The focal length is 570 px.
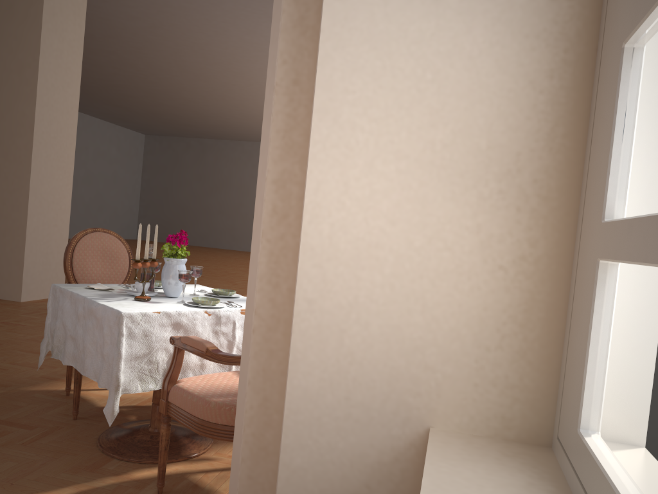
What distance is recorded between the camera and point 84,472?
225 centimetres

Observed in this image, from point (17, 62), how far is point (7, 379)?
3.93m

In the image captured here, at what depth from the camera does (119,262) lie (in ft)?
10.8

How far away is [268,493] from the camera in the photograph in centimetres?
98

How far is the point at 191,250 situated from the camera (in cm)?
1814

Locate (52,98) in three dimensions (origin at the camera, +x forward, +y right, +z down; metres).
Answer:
(6.04, -2.93, -1.65)

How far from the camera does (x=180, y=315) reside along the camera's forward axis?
87.4 inches

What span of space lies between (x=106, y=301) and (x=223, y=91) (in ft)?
38.4

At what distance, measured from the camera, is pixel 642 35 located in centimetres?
54

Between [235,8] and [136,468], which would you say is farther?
[235,8]

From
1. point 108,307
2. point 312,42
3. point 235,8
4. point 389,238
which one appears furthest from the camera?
point 235,8

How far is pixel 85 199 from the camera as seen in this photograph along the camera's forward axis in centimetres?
1868

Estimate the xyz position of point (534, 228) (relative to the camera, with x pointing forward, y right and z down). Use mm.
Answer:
(710, 256, -32)

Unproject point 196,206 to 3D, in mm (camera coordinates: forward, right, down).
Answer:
(21285, -4933, -1783)

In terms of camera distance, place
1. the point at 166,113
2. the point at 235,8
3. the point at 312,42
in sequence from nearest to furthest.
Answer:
the point at 312,42 → the point at 235,8 → the point at 166,113

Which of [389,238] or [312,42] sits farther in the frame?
[312,42]

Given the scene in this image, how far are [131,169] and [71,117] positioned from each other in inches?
607

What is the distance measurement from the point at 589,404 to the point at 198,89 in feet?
44.5

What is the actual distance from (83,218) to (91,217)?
1.41ft

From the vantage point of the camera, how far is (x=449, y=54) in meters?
0.73

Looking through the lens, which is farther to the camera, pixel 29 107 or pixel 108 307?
pixel 29 107

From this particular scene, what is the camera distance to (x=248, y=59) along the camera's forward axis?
10.4 m

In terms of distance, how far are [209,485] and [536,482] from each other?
1.90m
